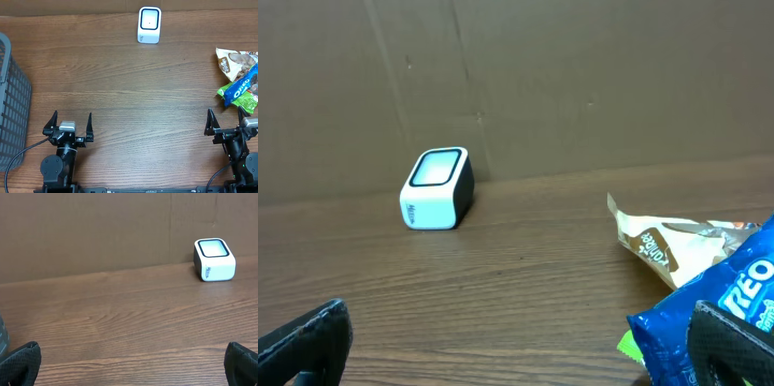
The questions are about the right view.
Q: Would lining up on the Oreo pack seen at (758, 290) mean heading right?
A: yes
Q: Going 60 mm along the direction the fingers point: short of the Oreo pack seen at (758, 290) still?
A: yes
